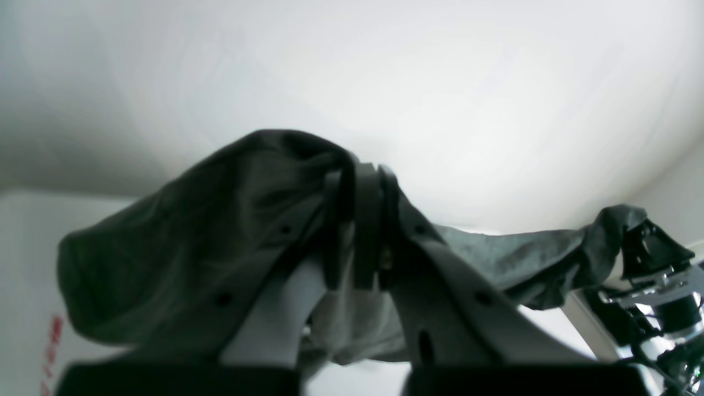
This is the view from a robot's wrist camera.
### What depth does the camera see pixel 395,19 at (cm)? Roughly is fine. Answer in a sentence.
The camera is separated from pixel 395,19 by 47 cm.

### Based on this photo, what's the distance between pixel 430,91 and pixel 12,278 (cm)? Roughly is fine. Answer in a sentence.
Pixel 430,91 and pixel 12,278 are 71 cm apart.

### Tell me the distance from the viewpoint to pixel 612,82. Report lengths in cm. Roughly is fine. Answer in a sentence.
The range from the camera to pixel 612,82 is 69 cm.

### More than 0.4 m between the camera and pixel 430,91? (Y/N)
Y

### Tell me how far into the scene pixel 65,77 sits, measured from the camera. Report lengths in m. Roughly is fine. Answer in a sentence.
The z-distance from the camera to pixel 65,77 is 0.42 m.

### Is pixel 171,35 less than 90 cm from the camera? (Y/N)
Y

